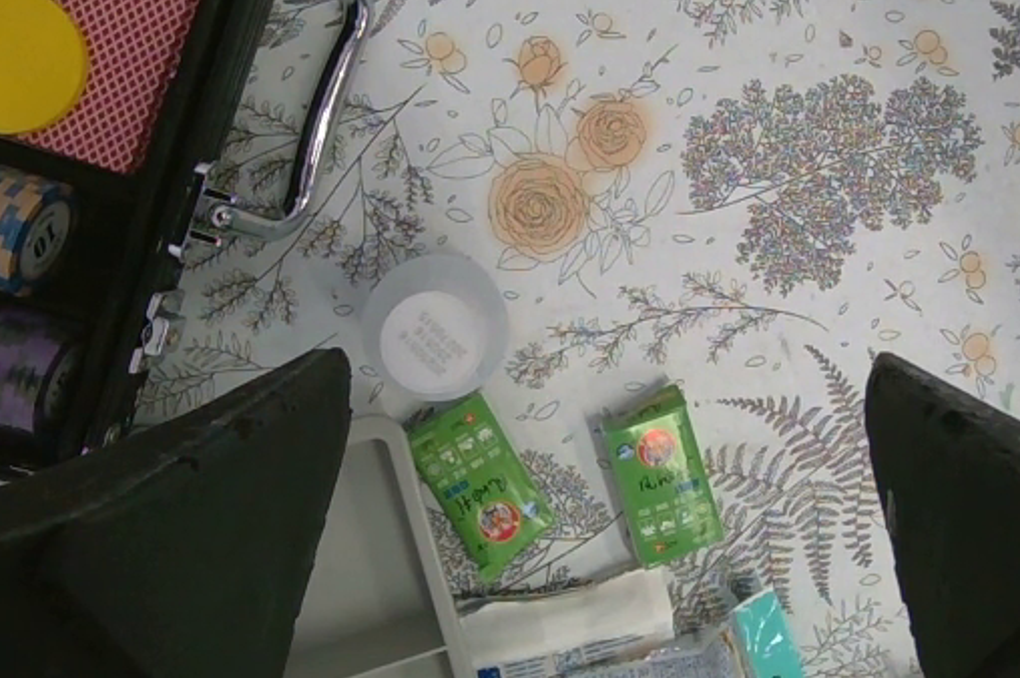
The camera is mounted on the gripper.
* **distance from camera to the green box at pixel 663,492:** 13 inches
